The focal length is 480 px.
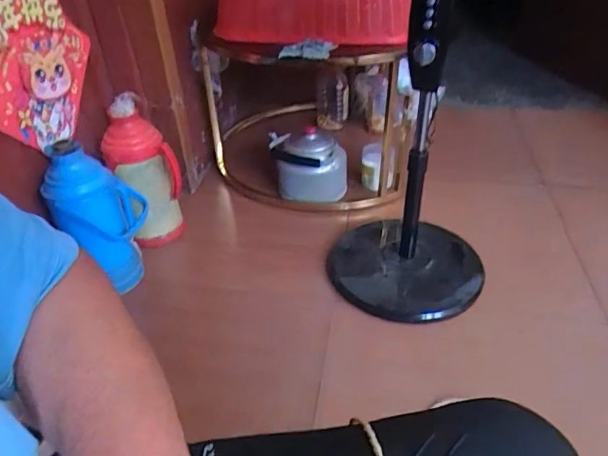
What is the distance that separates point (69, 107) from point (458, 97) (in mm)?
1539

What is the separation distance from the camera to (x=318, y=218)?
52.83 inches

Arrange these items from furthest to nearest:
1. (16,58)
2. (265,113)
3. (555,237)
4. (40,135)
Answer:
(265,113) > (555,237) > (40,135) > (16,58)

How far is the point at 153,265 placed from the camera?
120.2 cm

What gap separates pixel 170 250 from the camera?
1.250m

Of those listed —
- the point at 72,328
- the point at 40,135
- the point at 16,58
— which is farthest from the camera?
the point at 40,135

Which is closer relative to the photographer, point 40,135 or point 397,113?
point 40,135

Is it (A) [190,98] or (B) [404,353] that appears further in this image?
(A) [190,98]

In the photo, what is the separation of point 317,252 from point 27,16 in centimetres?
80.1

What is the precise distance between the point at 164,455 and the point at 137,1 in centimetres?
104.4

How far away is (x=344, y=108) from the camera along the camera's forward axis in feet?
6.156

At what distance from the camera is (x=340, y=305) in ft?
3.593

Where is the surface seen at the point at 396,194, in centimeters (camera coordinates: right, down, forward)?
(27.1, -9.8, 139.1)

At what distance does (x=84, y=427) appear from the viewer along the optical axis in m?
0.275

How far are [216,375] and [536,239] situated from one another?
915 mm

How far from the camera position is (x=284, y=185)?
1438 millimetres

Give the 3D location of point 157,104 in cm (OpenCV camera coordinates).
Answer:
(-39.0, -32.7, 126.5)

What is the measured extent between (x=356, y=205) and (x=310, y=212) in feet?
0.469

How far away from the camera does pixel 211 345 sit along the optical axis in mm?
1049

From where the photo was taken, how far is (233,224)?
1.332 meters

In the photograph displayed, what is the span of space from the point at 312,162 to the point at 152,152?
16.56 inches

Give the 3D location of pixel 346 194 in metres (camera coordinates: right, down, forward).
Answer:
(0.132, -0.104, 1.470)

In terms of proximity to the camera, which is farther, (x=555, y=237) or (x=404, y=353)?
(x=555, y=237)
